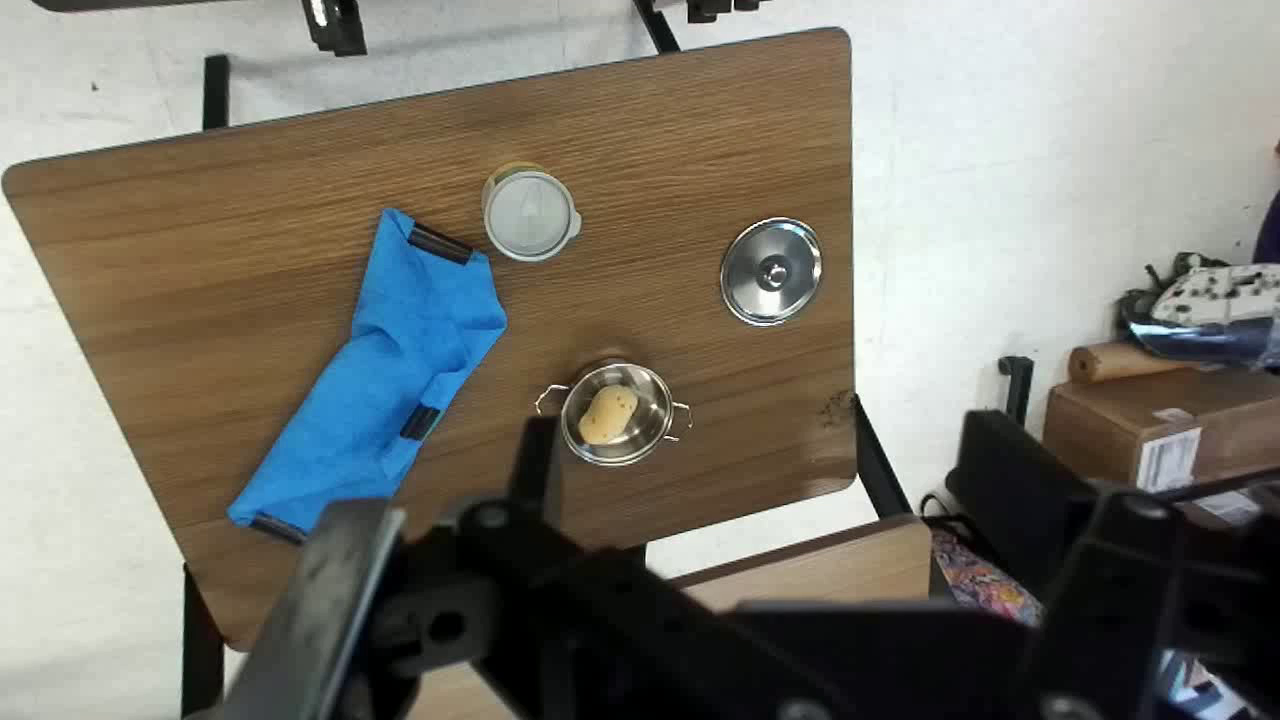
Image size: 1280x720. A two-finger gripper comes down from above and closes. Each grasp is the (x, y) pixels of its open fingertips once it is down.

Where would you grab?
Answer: [[474, 231], [580, 190]]

